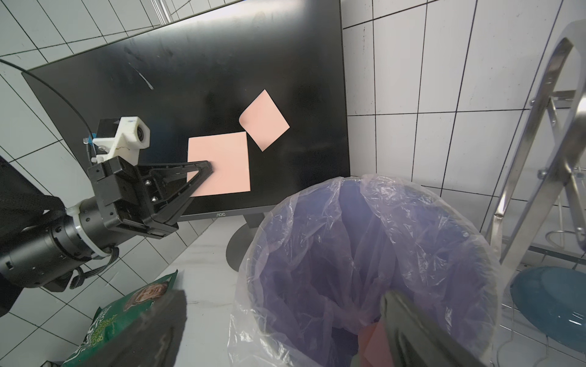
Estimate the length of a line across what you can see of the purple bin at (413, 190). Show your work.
True size ≈ 25.0 cm
Edges: (240, 272), (497, 268)
Size in pixels = √((497 − 240)² + (272 − 268)²) = 257 px
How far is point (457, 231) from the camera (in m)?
0.218
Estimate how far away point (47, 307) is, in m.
0.518
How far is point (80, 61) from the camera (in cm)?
39.0
